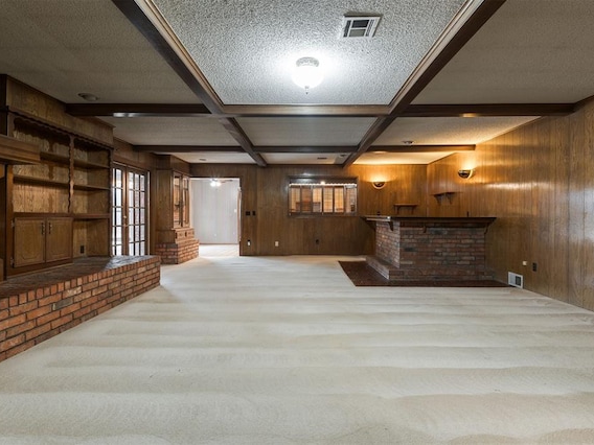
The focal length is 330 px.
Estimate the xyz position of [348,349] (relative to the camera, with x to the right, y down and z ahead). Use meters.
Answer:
(0.40, 0.98, 2.52)

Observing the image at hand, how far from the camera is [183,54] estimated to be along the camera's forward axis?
2.62 metres

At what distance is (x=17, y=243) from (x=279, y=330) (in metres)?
2.75

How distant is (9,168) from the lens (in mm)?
3163

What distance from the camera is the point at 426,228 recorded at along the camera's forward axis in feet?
17.1

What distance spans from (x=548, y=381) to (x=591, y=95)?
3186mm

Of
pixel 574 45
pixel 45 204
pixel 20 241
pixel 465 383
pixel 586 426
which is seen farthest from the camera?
pixel 45 204

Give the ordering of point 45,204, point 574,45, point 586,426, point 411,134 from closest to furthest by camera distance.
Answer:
point 586,426 < point 574,45 < point 45,204 < point 411,134

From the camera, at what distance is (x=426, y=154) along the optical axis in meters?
6.80

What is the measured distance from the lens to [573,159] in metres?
3.72

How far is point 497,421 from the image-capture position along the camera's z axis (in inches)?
64.5

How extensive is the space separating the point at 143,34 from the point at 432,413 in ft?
9.65

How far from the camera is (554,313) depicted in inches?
133

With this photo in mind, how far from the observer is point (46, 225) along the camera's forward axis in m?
3.74

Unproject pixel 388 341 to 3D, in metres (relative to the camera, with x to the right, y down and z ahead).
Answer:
(0.75, 0.97, 2.66)

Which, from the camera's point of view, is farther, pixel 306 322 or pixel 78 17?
pixel 306 322

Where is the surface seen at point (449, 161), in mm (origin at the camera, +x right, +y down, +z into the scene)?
(3282, -1316, 6916)

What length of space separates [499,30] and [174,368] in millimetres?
3244

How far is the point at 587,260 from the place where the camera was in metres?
3.56

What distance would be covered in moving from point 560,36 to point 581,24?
0.48 feet

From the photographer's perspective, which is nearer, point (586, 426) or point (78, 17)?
point (586, 426)

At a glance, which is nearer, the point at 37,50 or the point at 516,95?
the point at 37,50

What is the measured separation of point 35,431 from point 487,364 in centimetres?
268
